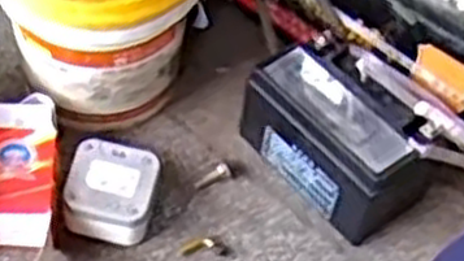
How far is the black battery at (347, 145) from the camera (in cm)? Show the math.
Opposite edges: (261, 63), (407, 209)
Real size ≈ 17.2 cm
Size in the image = √((407 − 261)² + (209 − 63)²) = 206 px
Focal length ≈ 950 px
Depth = focal length × real size ÷ size in the image = 950 × 17.2 ÷ 206 = 79.3 cm
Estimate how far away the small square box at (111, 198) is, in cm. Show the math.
Opposite edges: (121, 143), (98, 240)
Real size ≈ 8.3 cm
Size in the image = √((121 − 98)² + (240 − 143)²) = 100 px
Depth = focal length × real size ÷ size in the image = 950 × 8.3 ÷ 100 = 78.9 cm
